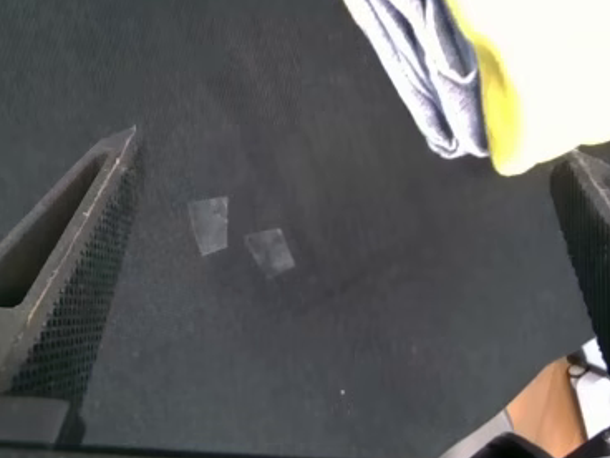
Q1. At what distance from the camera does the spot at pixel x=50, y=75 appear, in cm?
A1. 24.0 cm.

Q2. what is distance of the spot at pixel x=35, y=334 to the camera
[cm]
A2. 7.1 cm.

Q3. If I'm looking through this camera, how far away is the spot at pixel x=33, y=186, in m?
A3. 0.241 m.

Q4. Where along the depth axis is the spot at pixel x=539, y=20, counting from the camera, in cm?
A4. 23.8 cm.

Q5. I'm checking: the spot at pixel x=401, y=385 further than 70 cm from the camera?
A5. No.

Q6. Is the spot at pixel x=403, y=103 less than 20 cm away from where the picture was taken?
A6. No.

